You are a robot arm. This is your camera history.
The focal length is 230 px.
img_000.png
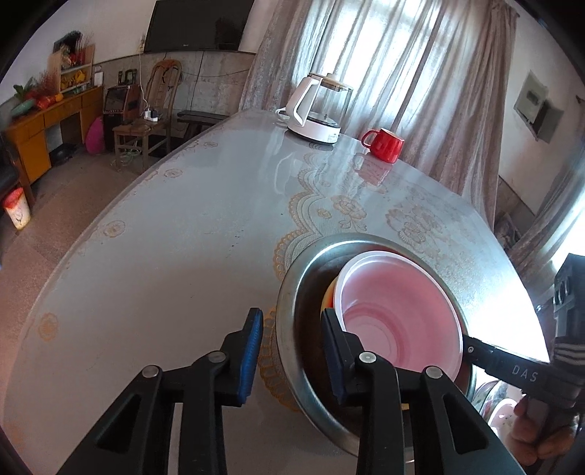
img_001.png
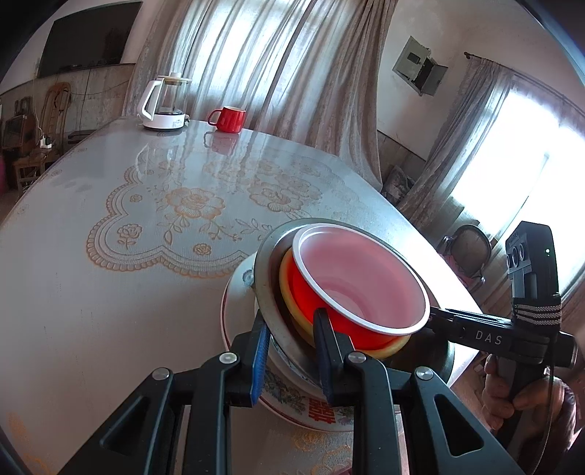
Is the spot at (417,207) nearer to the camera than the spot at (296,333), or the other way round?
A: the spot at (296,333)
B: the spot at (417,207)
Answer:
A
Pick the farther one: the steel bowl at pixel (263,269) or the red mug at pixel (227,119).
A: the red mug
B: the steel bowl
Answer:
A
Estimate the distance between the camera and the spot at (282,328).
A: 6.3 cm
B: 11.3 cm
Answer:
B
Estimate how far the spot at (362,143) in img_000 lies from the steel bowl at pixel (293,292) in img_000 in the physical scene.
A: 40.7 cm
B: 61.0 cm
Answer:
B
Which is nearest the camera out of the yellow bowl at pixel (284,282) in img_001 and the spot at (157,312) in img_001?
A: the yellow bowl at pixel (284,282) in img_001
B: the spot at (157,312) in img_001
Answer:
A
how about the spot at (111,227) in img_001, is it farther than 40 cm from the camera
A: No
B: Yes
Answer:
A
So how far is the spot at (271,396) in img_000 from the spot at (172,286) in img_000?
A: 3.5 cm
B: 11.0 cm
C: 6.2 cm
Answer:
B
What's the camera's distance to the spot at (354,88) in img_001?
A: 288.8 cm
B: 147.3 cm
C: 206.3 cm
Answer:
B
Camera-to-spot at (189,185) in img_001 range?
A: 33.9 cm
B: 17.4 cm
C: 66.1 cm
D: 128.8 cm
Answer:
A
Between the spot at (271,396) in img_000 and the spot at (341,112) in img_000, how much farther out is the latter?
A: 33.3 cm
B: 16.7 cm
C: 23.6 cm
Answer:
A
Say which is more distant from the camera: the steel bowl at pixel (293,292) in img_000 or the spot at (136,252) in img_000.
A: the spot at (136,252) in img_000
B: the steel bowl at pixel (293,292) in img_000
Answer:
A
